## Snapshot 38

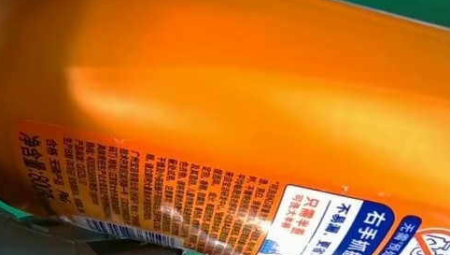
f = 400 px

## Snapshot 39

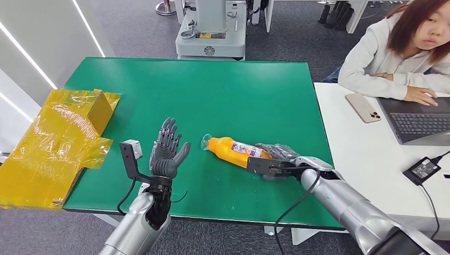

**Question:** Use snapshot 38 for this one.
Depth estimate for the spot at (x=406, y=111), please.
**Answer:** 8.6 centimeters

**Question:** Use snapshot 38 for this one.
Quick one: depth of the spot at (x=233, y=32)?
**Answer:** 8.9 centimeters

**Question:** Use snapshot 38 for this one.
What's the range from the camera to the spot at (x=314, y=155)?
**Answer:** 8.8 centimeters

